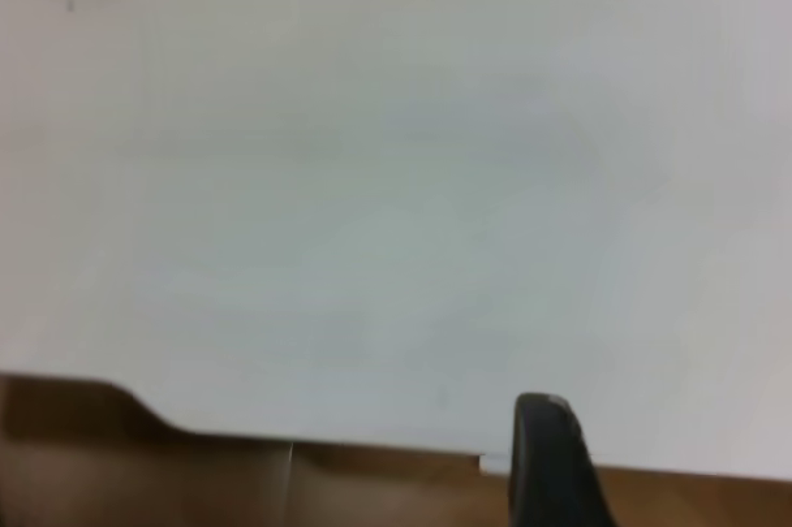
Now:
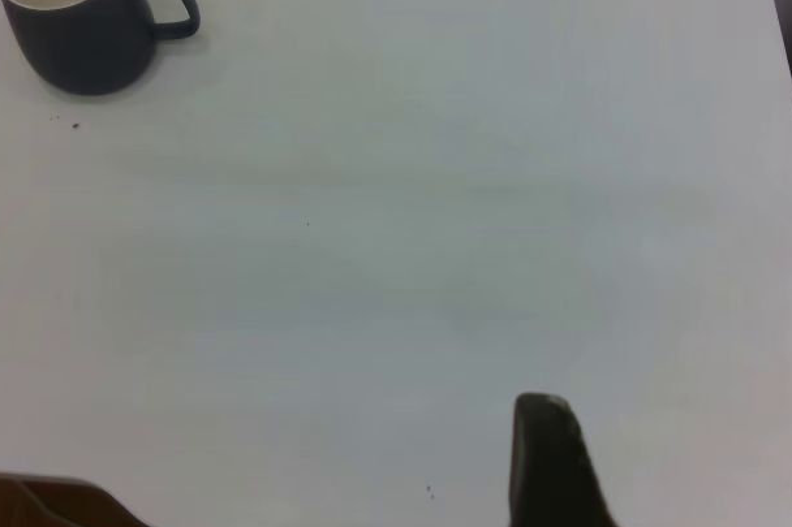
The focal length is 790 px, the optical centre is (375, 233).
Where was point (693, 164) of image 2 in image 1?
[730, 49]
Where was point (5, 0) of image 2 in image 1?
out of view
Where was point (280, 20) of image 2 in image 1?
out of view
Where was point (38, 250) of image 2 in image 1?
[41, 146]
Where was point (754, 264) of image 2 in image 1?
[784, 161]
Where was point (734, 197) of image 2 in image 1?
[769, 86]
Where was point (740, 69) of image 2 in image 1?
out of view
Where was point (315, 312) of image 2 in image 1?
[328, 213]
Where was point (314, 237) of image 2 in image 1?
[325, 132]
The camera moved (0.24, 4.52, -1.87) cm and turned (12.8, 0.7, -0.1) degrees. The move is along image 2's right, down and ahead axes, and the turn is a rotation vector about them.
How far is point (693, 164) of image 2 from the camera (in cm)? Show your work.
Match in image 1: (730, 49)
Lens distortion: small
With the camera's turn undone = (730, 49) rotated by (-12.8, -0.7, 0.1) degrees = (710, 230)
Parallax in y = 230 − 164 = 66 px
Pixels from centre = 230 − 233 = -3 px
Depth = (focal length × move down − pixels from centre × move ahead) / parallax = (790 × 4.52 − (-3) × (-1.87)) / 66 = (3570.8 − 5.61) / 66 = 3565.19 / 66 = 54.0 cm
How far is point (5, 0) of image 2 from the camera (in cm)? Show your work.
Match in image 1: out of view, so can't triangulate
Estimated depth ≈ 50.4 cm
